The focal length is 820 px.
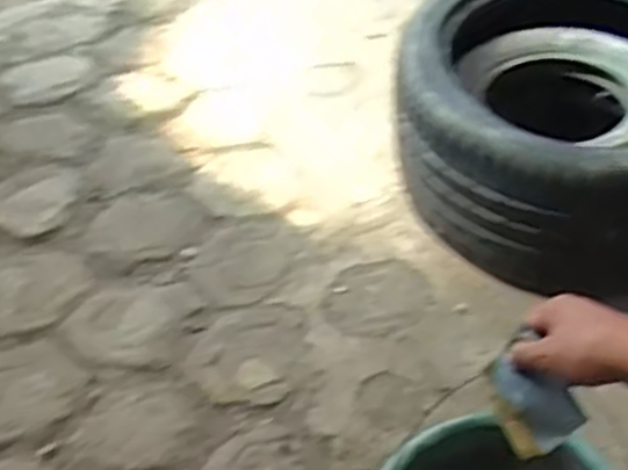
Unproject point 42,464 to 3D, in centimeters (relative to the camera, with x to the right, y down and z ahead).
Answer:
(-34.8, 30.5, 114.5)

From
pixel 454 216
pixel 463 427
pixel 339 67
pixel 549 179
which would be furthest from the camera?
pixel 339 67

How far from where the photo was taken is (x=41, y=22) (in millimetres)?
1960

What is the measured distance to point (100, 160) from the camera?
155.3 centimetres

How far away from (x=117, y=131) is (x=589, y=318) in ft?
3.916

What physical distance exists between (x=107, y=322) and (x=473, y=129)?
2.009 feet

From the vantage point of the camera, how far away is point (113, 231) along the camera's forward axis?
4.846ft

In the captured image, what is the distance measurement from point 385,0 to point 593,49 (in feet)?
1.965

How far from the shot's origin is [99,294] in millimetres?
1323

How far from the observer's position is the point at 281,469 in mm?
1077

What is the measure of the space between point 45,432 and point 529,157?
29.25 inches

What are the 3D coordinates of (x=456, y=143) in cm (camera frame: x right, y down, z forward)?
(20.6, -13.0, 117.0)

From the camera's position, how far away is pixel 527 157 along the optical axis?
1089 mm

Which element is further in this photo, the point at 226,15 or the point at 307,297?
the point at 226,15

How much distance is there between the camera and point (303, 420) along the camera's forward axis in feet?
3.721

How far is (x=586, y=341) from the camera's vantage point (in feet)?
2.108

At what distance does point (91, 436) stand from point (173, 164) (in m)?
0.528

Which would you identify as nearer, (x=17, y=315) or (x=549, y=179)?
(x=549, y=179)

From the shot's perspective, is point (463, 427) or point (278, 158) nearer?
point (463, 427)

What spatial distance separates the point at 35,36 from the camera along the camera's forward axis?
1919mm

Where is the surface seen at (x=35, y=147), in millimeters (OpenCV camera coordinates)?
(-486, -150, 1626)

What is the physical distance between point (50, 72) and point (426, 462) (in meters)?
1.274

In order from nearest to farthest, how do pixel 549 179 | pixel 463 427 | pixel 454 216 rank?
1. pixel 463 427
2. pixel 549 179
3. pixel 454 216
